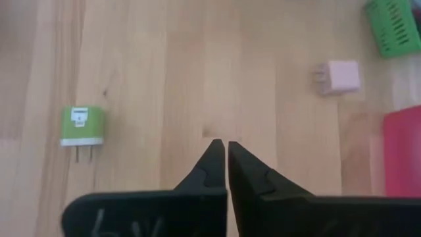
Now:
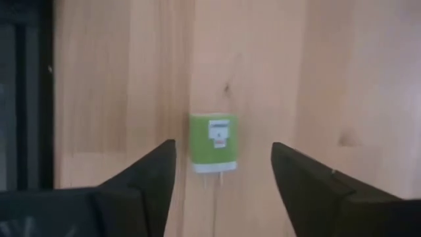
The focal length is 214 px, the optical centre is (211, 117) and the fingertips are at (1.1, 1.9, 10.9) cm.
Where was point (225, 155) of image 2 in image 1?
[84, 132]
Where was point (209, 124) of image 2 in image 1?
[72, 110]
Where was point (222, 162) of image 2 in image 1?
[82, 137]
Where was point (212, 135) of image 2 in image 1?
[73, 118]
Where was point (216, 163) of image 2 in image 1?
[78, 138]
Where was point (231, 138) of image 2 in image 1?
[89, 120]
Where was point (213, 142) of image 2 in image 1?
[75, 123]
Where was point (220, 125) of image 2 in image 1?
[80, 111]
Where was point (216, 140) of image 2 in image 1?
[77, 122]
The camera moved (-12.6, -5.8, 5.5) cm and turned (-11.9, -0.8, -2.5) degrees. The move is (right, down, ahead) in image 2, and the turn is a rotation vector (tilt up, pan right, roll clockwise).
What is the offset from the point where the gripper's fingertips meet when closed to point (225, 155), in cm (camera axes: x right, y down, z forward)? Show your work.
In image 1: (84, 132)
Lens distortion: small
Corrected for the turn = (84, 132) rotated by (11.9, 0.8, 2.5) degrees = (87, 82)
Shift in x = 87 - 225 = -138 px
Pixels from centre = 87 - 211 = -124 px
Depth = (focal length * move right - pixels from centre * move ahead) / shift = (214 * (-12.6) - (-124) * 5.5) / (-138) = (-2696.4 - (-682)) / (-138) = -2014.4 / (-138) = 14.6 cm
Right of the camera = (x - centre x) * depth / focal length = (225 - 211) * 14.6 / 214 = 1.0 cm
Down from the camera = (y - centre y) * depth / focal length = (155 - 117) * 14.6 / 214 = 2.6 cm
From the fingertips = (right, down, depth) - fingertips = (1.0, 2.6, 14.6) - (1.1, 1.9, 10.9) = (-0.1, 0.7, 3.7) cm
Is that point where the fingertips would close? no
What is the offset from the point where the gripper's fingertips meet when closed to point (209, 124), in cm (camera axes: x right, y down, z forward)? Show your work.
In image 1: (72, 110)
Lens distortion: small
Corrected for the turn = (72, 110) rotated by (11.9, 0.8, 2.5) degrees = (73, 59)
Shift in x = 73 - 209 = -136 px
Pixels from centre = 73 - 211 = -138 px
Depth = (focal length * move right - pixels from centre * move ahead) / shift = (214 * (-12.6) - (-138) * 5.5) / (-136) = (-2696.4 - (-759)) / (-136) = -1937.4 / (-136) = 14.2 cm
Right of the camera = (x - centre x) * depth / focal length = (209 - 211) * 14.2 / 214 = -0.1 cm
Down from the camera = (y - centre y) * depth / focal length = (124 - 117) * 14.2 / 214 = 0.5 cm
From the fingertips = (right, down, depth) - fingertips = (-0.1, 0.5, 14.2) - (1.1, 1.9, 10.9) = (-1.2, -1.4, 3.3) cm
Is that point where the fingertips would close? no
